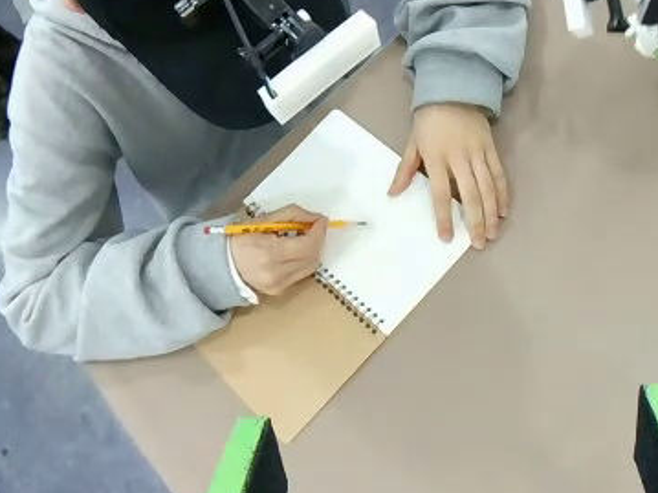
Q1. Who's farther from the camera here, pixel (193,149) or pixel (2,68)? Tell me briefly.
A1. The farther one is pixel (2,68).

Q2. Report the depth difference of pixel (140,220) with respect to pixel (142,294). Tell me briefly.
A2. It's 1.128 metres farther away.

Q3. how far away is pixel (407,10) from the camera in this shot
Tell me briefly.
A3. Close to 0.653 metres.

